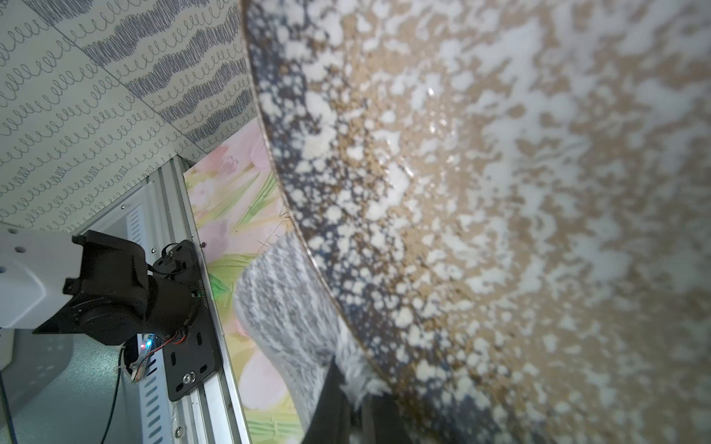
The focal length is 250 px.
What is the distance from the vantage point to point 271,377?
11.35 inches

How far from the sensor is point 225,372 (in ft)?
1.01

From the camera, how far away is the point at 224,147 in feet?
1.58

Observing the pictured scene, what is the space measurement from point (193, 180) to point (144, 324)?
0.875ft

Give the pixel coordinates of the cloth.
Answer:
(284, 308)

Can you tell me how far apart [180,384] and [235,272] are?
136mm

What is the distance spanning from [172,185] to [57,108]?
0.17 meters

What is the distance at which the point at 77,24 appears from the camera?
333 mm

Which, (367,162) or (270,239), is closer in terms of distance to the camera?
(367,162)

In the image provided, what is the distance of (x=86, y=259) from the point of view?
0.23m

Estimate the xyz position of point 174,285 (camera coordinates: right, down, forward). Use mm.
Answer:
(-233, 83, 325)

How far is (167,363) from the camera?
0.32 meters

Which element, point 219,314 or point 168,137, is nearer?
point 219,314

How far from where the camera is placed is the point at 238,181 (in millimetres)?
433

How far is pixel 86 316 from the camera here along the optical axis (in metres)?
0.22

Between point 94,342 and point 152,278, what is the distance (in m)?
0.19

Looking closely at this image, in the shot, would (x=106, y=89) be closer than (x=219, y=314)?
No

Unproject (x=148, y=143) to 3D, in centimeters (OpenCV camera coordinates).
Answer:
(-38.9, -13.1, 47.4)
